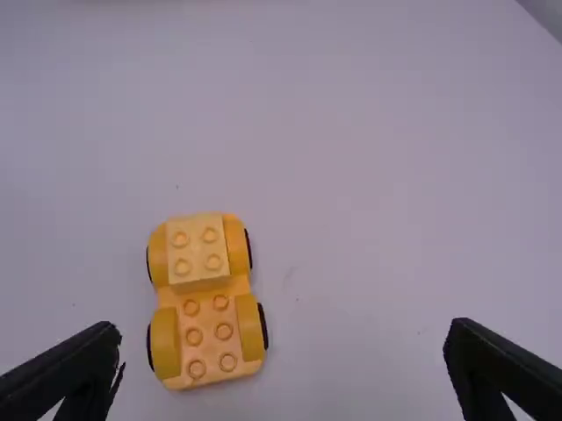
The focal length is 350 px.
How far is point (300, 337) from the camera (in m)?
0.205
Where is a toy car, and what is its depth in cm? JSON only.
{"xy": [207, 331], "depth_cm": 18.4}
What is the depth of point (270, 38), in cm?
34.3
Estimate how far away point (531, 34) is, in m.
0.389
